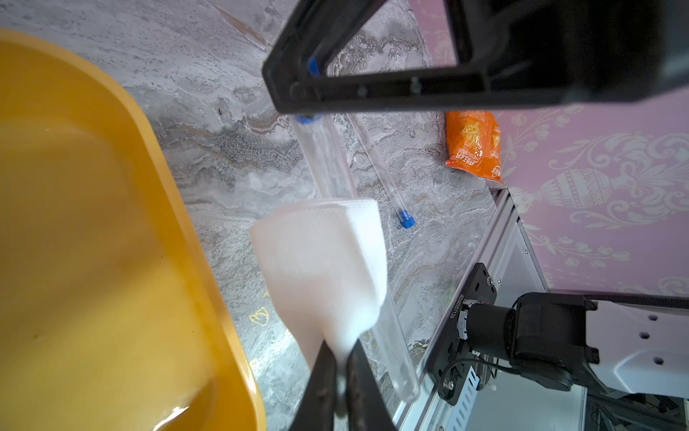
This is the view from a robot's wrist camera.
1. How far to the side of the end effector does the test tube at (407, 222) lie? Roughly is fine.
9 centimetres to the right
2. How far to the side of the end effector does the orange packet lie? Roughly is fine.
20 centimetres to the right
3. How far to the side of the end effector does the white cloth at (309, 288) lie? Roughly is fine.
1 centimetre to the left
4. How far to the side of the end effector does the yellow tray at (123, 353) lie? Roughly is fine.
14 centimetres to the left
5. Guess how far the test tube at (407, 222) is from the lens. Roughly is fine.
31 centimetres
